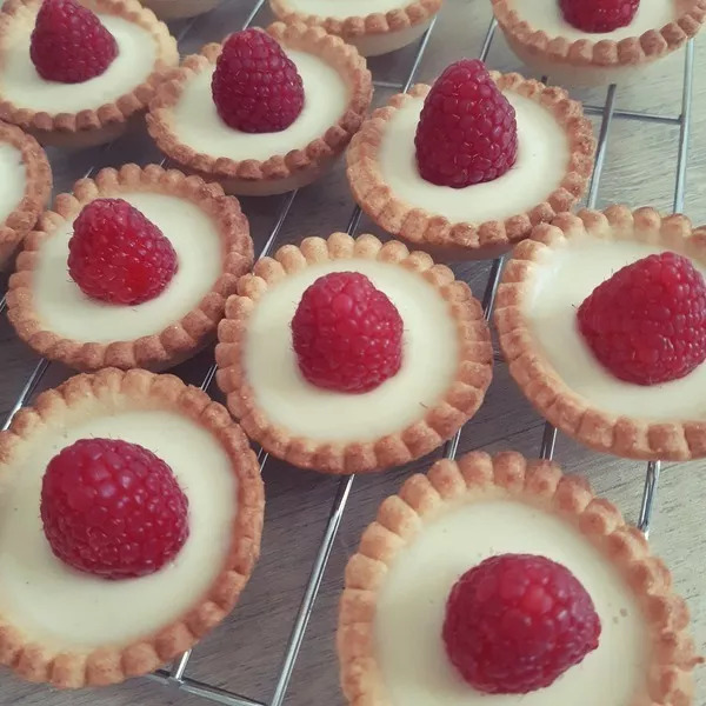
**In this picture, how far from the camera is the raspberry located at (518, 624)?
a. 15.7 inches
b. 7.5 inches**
b

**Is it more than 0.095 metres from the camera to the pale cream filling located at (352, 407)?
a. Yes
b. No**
a

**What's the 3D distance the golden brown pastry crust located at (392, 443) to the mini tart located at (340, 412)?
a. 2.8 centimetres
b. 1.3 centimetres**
b

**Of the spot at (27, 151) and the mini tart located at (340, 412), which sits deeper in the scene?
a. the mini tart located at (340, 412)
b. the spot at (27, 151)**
b

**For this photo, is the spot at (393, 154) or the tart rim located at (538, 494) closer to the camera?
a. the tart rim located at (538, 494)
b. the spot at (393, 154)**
a

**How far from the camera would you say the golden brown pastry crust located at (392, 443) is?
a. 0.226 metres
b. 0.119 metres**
a

